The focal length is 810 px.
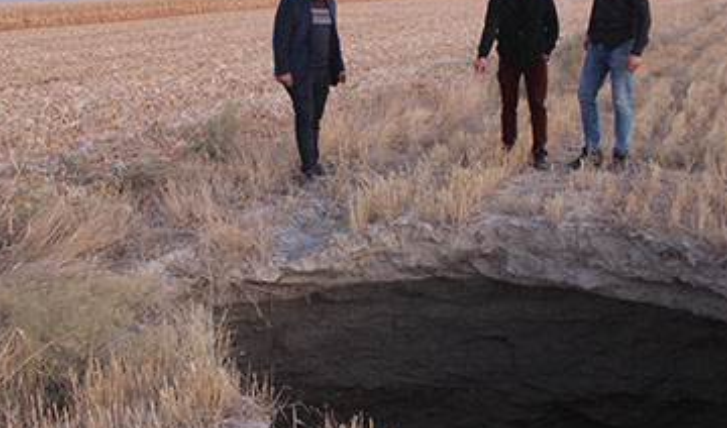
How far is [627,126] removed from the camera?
7129mm

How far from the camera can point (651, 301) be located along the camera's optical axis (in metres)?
5.59

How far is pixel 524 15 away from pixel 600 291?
2.57 m

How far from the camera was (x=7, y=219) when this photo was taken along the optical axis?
602 cm

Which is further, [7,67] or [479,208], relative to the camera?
[7,67]

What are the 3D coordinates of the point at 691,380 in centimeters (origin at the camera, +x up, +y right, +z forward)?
(-102, 201, 489)

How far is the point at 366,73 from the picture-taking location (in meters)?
15.4

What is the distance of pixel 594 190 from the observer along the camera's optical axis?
6526 mm

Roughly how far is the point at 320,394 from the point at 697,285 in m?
2.64

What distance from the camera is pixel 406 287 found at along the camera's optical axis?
608 cm

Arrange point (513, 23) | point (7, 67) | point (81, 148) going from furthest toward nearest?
point (7, 67) > point (81, 148) > point (513, 23)

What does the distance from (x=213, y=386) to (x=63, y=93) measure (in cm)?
1079

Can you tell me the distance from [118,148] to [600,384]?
612 cm

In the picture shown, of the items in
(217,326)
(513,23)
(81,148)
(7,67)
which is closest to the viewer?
(217,326)

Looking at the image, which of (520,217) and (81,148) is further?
(81,148)

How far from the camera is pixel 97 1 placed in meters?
47.2

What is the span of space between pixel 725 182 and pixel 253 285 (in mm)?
3890

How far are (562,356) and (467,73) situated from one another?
33.5ft

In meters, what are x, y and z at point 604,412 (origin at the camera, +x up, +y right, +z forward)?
(-1.18, 1.44, 4.75)

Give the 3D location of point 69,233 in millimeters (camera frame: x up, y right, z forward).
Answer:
(-143, -2142, 5919)

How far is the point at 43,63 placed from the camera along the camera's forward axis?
18.2m

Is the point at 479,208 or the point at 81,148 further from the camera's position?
the point at 81,148

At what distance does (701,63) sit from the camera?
1428 centimetres
